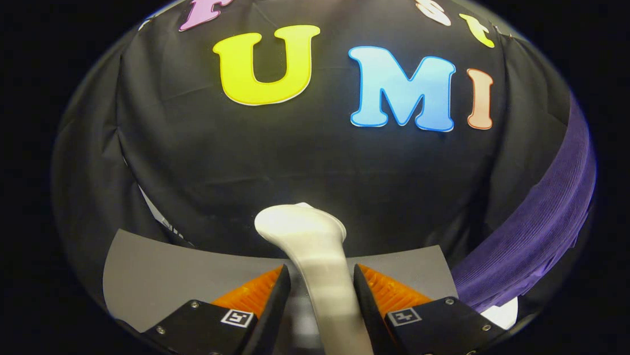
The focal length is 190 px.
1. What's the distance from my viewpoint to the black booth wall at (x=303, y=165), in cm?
63.4
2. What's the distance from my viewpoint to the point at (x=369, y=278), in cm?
11.7
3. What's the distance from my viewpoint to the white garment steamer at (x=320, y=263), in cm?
13.6
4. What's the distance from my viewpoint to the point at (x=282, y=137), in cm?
57.4
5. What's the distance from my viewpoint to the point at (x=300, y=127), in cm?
56.3
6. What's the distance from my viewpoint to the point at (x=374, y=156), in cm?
62.1
